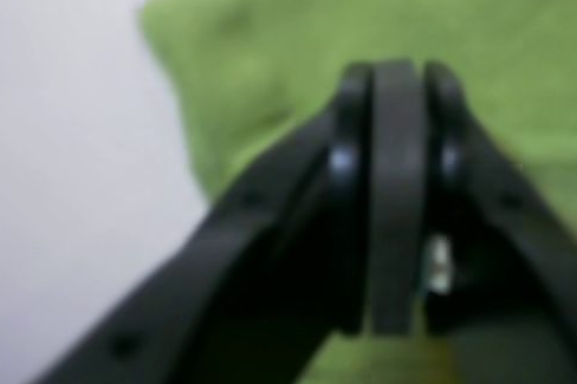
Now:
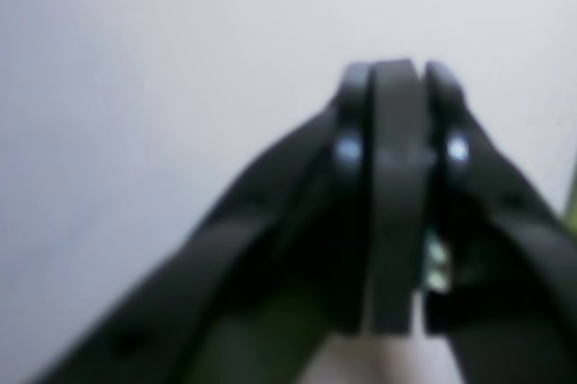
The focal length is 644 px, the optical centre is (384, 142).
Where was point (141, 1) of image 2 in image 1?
out of view
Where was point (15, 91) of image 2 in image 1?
out of view
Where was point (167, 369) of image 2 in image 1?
on the gripper
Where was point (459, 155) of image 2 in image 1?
on the gripper
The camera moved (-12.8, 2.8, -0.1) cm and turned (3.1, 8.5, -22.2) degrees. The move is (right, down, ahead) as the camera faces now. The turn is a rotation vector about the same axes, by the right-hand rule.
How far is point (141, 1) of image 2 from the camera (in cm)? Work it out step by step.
Match in image 1: out of view, so can't triangulate
Depth ≈ 17.6 cm
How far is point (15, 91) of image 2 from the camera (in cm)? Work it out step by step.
Match in image 1: out of view, so can't triangulate
Depth ≈ 18.3 cm
